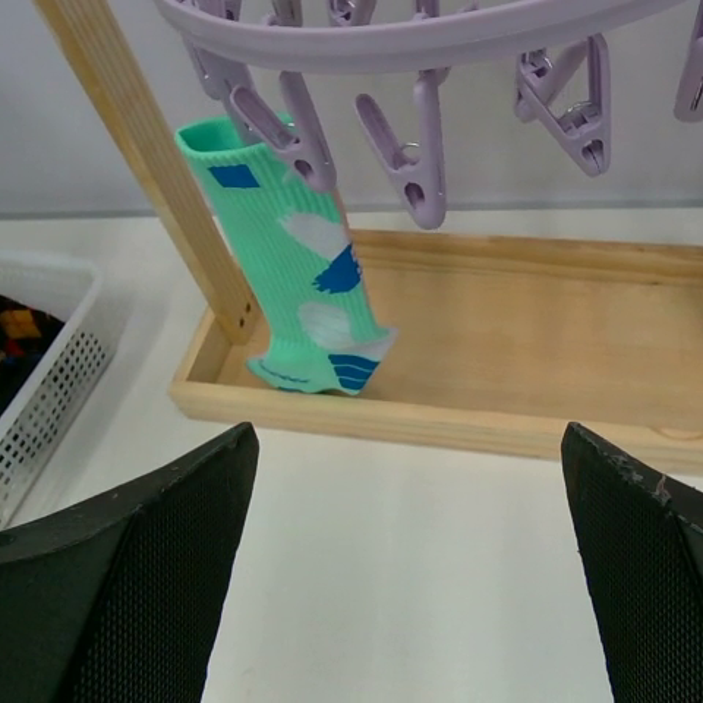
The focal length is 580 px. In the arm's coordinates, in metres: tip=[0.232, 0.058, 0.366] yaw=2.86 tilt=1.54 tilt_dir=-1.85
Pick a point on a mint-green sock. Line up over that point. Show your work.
Mint-green sock: pixel (286, 235)
Spot straight below the gripper: (458, 673)
Error right in the picture ≈ -0.079 m
Error up in the picture ≈ 0.177 m
Picture right, in the arm's axes = (cos(yaw), sin(yaw)) = (cos(2.86), sin(2.86)) = (-0.961, 0.278)
Picture up, in the arm's axes = (-sin(yaw), cos(yaw)) = (-0.278, -0.961)
Move = error right × picture right + error up × picture up = -0.079 × (-0.961, 0.278) + 0.177 × (-0.278, -0.961) = (0.027, -0.192) m
New position = tip + move = (0.232, 0.058) + (0.027, -0.192) = (0.259, -0.134) m
Distance to move = √(0.027² + (-0.192)²) = 0.194 m
Lined up already (within 0.02 m)? 0.194 ≥ 0.02, so no
